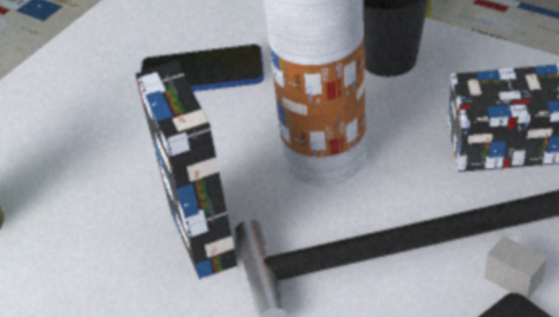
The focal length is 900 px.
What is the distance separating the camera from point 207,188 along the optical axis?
770 millimetres

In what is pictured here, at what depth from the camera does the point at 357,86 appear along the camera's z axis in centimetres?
85.4

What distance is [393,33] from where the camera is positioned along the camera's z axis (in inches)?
38.61

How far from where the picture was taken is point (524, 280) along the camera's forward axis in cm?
78.0

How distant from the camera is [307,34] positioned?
2.592 feet

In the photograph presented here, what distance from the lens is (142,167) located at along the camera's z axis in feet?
3.160

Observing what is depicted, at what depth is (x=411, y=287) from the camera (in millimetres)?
816

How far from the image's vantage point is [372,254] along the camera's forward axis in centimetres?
82.8
